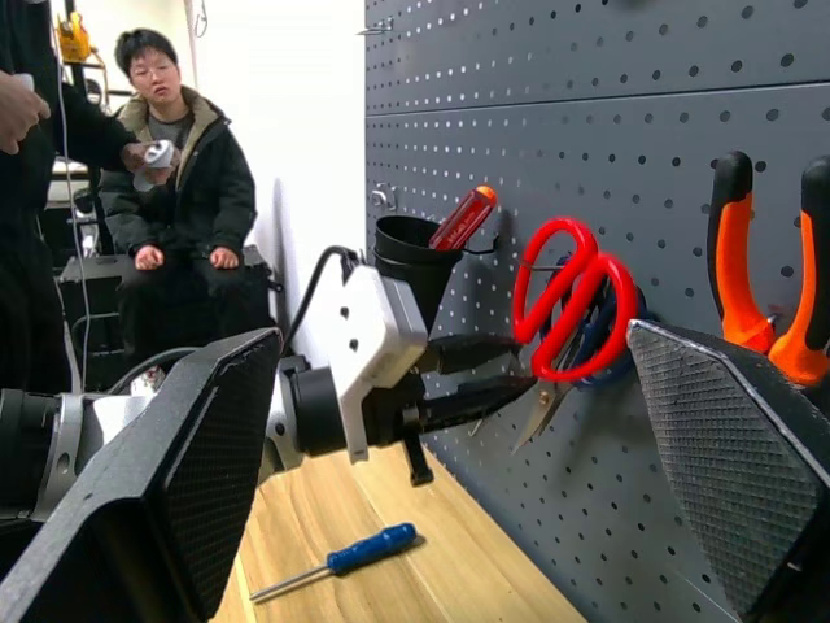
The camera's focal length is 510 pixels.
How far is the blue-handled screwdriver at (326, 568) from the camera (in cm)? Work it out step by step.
Physical span ≈ 15.4 cm
Edge pixels: (252, 601), (415, 530)
Span in pixels = √((415 - 252)² + (601 - 530)²) = 178 px
Distance = focal length · physical span / span in pixels = 510 · 15.4 / 178 = 44.1 cm
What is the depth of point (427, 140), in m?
0.56
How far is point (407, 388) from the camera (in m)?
0.28
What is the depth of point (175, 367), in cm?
7.6
